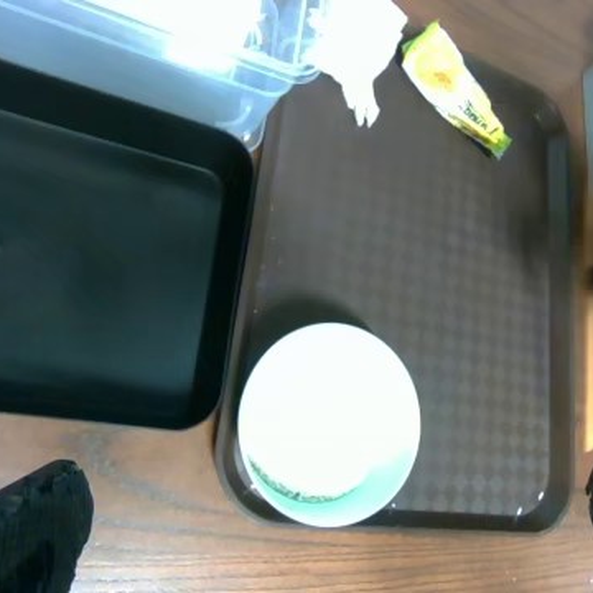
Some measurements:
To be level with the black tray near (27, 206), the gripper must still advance 234 mm.
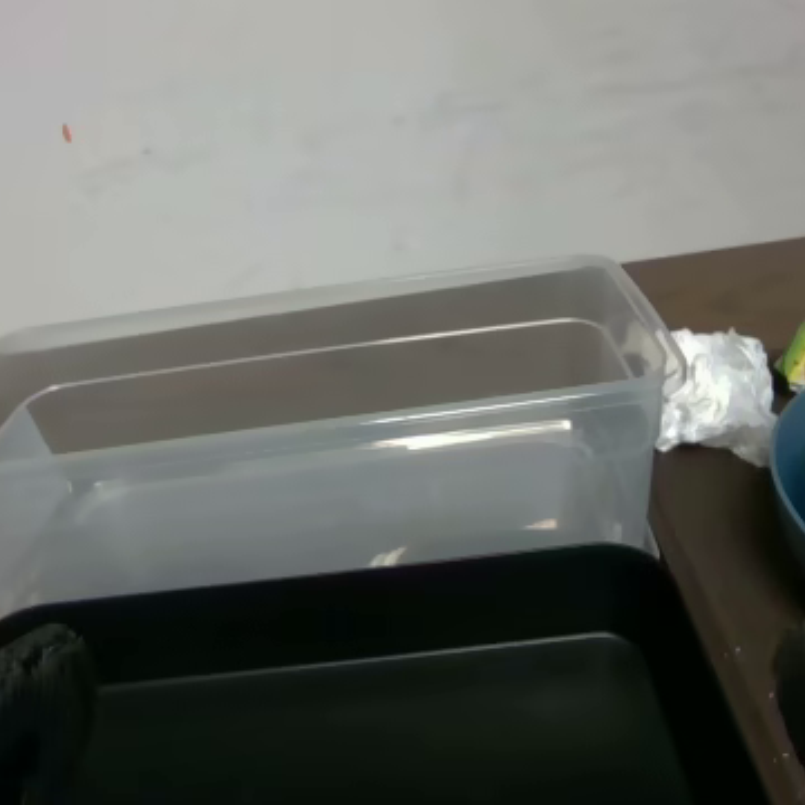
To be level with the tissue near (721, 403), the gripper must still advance 272 mm.
